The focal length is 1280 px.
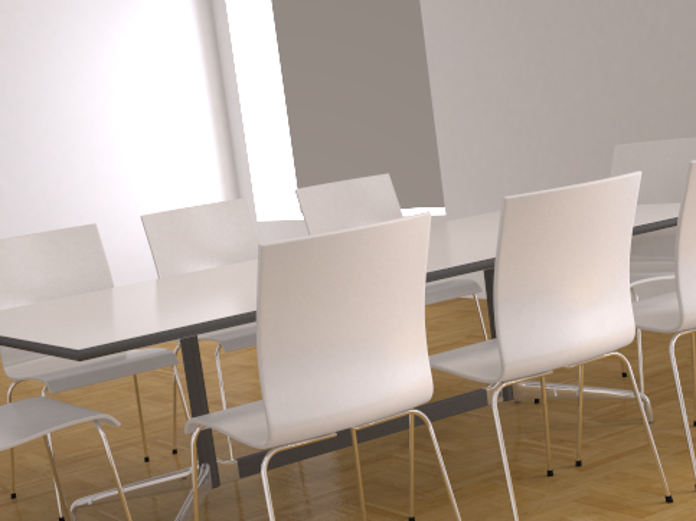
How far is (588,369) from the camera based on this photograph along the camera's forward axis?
5.45 meters

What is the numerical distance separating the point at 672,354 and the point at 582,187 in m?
0.70

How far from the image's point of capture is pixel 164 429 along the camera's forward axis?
533 cm

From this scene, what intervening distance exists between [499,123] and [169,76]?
324cm

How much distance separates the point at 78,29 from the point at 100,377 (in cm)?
564

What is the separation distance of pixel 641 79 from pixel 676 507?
3.45m

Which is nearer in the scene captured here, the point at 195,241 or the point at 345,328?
the point at 345,328

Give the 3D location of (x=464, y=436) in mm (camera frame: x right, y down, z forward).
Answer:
(417, 633, 4586)

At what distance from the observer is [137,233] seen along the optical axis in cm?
959

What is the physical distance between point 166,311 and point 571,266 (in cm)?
109

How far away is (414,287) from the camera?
3075 millimetres

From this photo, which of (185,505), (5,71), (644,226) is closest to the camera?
(185,505)

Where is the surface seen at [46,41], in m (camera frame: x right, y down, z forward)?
(-2.17, -1.58, 9.19)

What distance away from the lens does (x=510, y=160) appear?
7437 mm

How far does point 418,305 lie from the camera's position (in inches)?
122

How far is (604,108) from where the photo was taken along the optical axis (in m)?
6.79

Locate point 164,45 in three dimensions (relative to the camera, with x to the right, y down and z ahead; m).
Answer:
(-1.39, -1.63, 9.71)

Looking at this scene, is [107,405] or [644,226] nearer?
[644,226]

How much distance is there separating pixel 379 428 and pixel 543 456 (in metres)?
0.54

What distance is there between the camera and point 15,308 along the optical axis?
409 cm

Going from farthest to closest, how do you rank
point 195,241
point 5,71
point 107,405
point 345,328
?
point 5,71
point 107,405
point 195,241
point 345,328

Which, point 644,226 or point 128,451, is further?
point 128,451

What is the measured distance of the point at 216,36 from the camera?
32.6ft
